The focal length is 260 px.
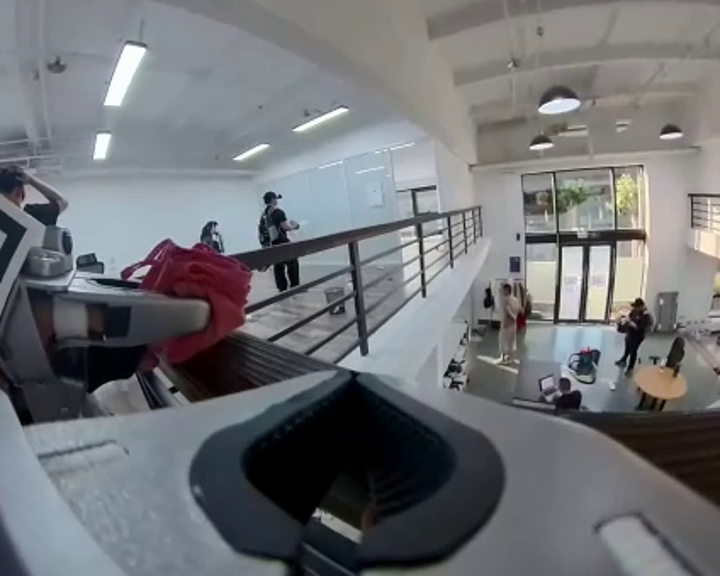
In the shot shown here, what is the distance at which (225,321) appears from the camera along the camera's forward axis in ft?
0.65

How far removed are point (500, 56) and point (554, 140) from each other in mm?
3207

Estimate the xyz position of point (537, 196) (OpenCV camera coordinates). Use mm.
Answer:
(4769, -2303, 5763)

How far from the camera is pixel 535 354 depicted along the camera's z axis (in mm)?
5379

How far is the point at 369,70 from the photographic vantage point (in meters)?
1.42

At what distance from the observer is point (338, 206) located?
17.045ft

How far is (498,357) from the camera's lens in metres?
5.53

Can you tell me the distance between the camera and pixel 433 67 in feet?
8.84

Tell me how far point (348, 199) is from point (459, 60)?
10.898 feet

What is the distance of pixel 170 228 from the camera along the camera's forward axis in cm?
493.2

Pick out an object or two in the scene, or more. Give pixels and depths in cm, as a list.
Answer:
- cloth (196, 293): 17.5 cm

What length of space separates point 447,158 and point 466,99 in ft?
5.60

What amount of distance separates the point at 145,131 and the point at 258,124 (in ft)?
8.10

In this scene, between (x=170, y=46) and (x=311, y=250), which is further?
(x=170, y=46)

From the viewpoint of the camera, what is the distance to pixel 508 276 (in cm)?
659.4

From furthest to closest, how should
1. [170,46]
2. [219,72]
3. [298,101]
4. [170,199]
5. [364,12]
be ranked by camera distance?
1. [170,199]
2. [298,101]
3. [219,72]
4. [170,46]
5. [364,12]

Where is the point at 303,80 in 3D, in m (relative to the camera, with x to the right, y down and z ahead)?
(-0.967, -3.467, 3.413)

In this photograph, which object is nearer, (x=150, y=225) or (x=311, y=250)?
(x=311, y=250)
